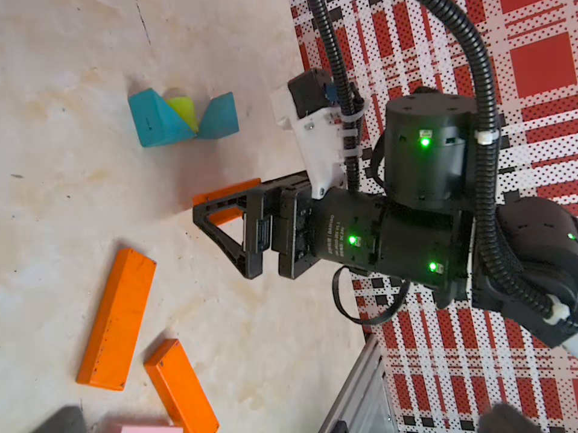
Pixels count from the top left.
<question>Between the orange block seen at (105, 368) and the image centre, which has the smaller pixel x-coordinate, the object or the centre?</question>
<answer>The object</answer>
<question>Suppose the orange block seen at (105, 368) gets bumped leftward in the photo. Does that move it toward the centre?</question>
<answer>No</answer>
